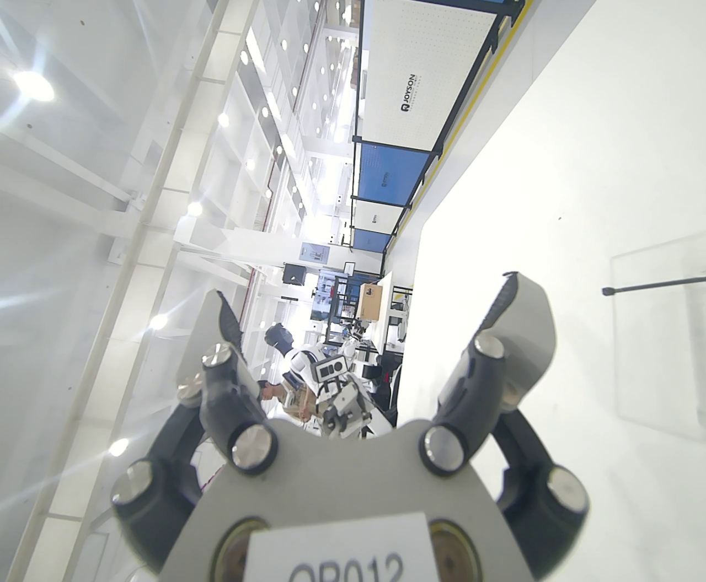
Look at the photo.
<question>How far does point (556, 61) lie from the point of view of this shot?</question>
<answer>12in</answer>
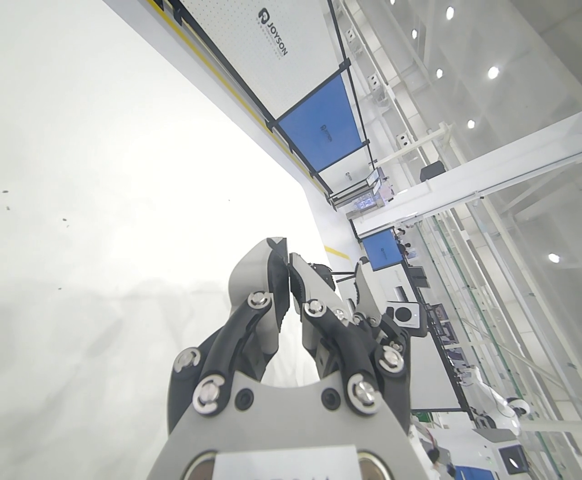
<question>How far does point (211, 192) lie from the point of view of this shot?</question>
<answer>12in</answer>
